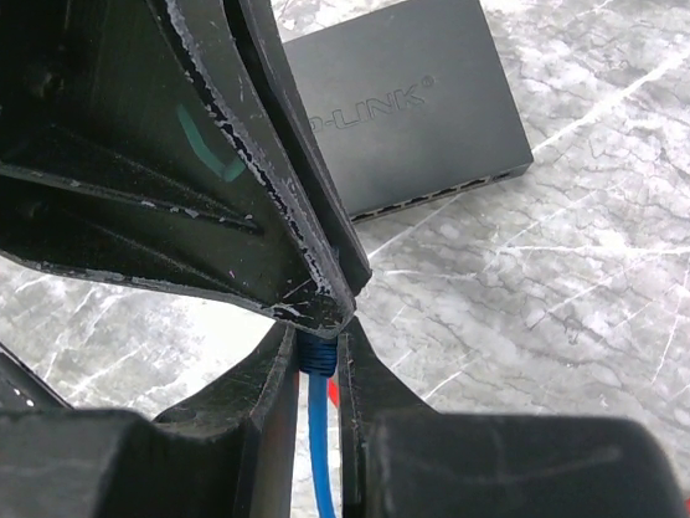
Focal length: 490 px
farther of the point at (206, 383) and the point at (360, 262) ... The point at (206, 383)
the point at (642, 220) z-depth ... 25 centimetres
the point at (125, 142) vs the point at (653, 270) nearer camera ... The point at (125, 142)
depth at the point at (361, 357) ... 11 centimetres
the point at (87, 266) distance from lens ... 10 centimetres
